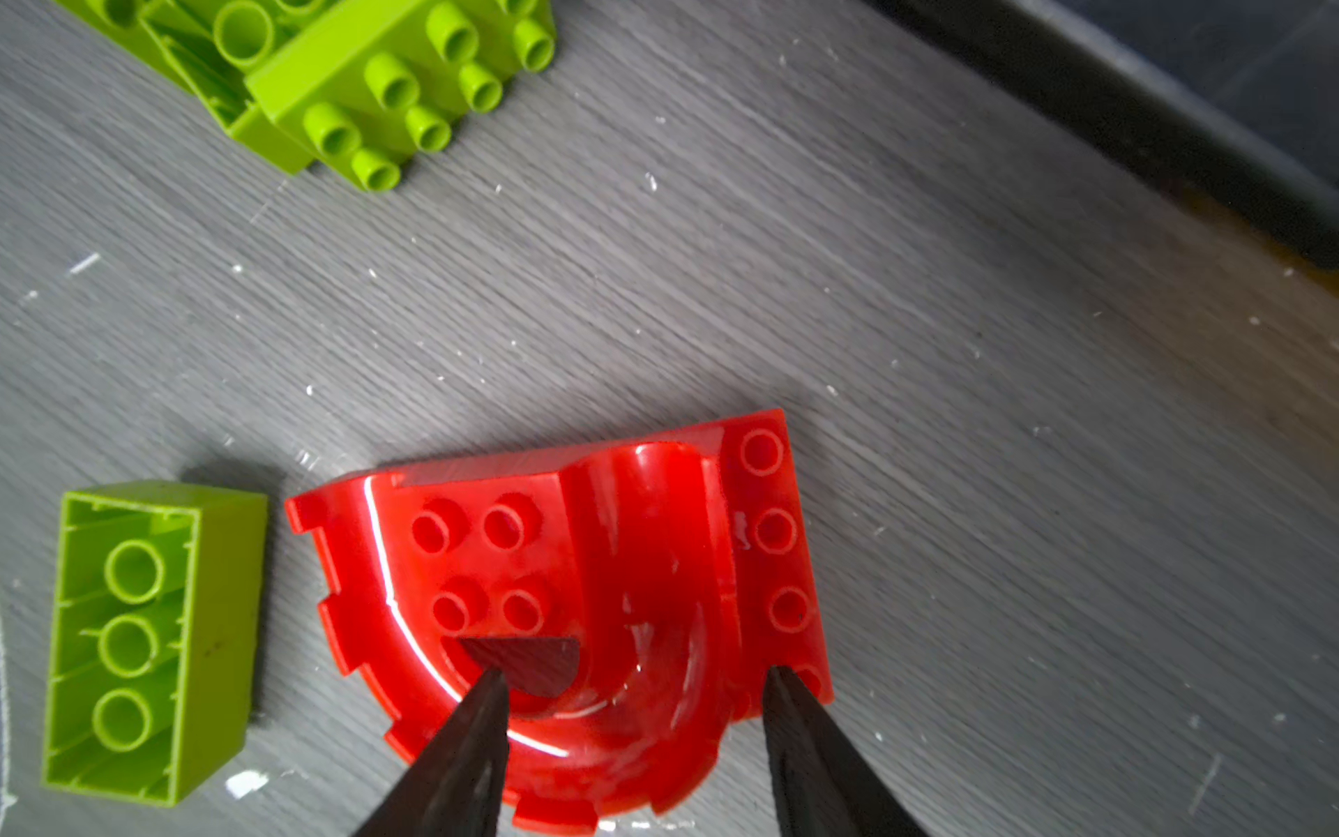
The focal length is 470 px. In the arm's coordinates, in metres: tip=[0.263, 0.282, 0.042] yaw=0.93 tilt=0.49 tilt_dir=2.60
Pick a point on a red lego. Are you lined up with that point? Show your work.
Red lego: at (634, 547)
Going straight down, the gripper lands at: (652, 677)
Offset right in the picture ≈ -0.004 m
Offset up in the picture ≈ 0.027 m
Picture right, in the arm's axes = (cos(yaw), sin(yaw)) = (cos(0.93), sin(0.93)) = (0.598, 0.802)
Picture up, in the arm's axes = (-sin(yaw), cos(yaw)) = (-0.802, 0.598)
Move = offset right × picture right + offset up × picture up = -0.004 × (0.598, 0.802) + 0.027 × (-0.802, 0.598) = (-0.024, 0.013) m
Target = tip + move = (0.263, 0.282) + (-0.024, 0.013) = (0.239, 0.295) m
Distance to move = √((-0.024)² + 0.013²) = 0.027 m
Lined up (within 0.02 m)? 0.027 ≥ 0.02, so no
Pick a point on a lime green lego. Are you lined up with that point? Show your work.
Lime green lego: at (160, 556)
Going straight down, the gripper lands at: (652, 677)
Offset right in the picture ≈ -0.113 m
Offset up in the picture ≈ 0.022 m
Picture right, in the arm's axes = (cos(yaw), sin(yaw)) = (cos(0.93), sin(0.93)) = (0.598, 0.802)
Picture up, in the arm's axes = (-sin(yaw), cos(yaw)) = (-0.802, 0.598)
Move = offset right × picture right + offset up × picture up = -0.113 × (0.598, 0.802) + 0.022 × (-0.802, 0.598) = (-0.085, -0.077) m
Target = tip + move = (0.263, 0.282) + (-0.085, -0.077) = (0.178, 0.205) m
Distance to move = √((-0.085)² + (-0.077)²) = 0.115 m
Lined up (within 0.02 m)? 0.115 ≥ 0.02, so no
